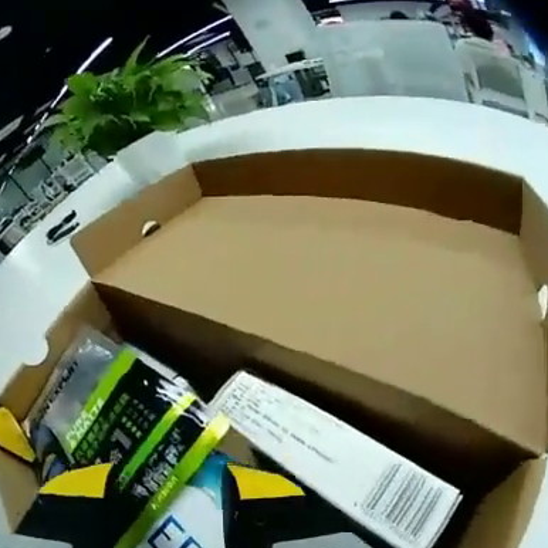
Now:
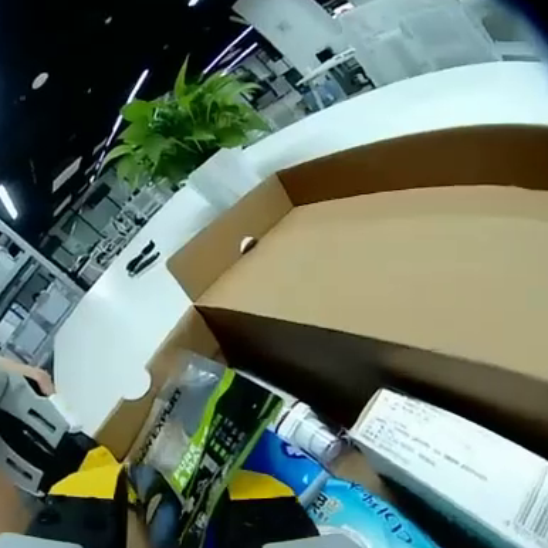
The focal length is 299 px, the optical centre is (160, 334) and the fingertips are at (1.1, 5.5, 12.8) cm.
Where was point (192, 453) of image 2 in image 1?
[83, 419]
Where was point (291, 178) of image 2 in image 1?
[205, 170]
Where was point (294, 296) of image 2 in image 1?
[182, 281]
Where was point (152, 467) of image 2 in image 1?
[48, 429]
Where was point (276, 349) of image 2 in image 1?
[159, 328]
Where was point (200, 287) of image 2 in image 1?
[99, 264]
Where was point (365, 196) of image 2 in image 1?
[274, 197]
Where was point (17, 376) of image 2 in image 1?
out of view
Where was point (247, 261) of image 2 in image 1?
[147, 244]
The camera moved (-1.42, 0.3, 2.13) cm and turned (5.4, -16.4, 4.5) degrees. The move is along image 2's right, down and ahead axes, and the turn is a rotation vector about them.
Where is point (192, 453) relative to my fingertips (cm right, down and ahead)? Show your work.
Match in image 1: (83, 419)
Lens distortion: too large to triangulate
Depth ≈ 14.1 cm
Right of the camera ≈ 1.6 cm
Down from the camera ≈ 6.0 cm
From the fingertips = (right, down, depth) − fingertips = (1.6, 6.0, 14.1) − (1.1, 5.5, 12.8) = (0.5, 0.5, 1.3) cm
Between the fingers? maybe
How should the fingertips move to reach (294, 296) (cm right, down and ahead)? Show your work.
Match in image 1: (182, 281)
Lens distortion: too large to triangulate
Depth ≈ 14.8 cm
Right of the camera ≈ 7.2 cm
Down from the camera ≈ -2.0 cm
From the fingertips = (right, down, depth) − fingertips = (7.2, -2.0, 14.8) − (1.1, 5.5, 12.8) = (6.1, -7.5, 2.0) cm
Between the fingers? no
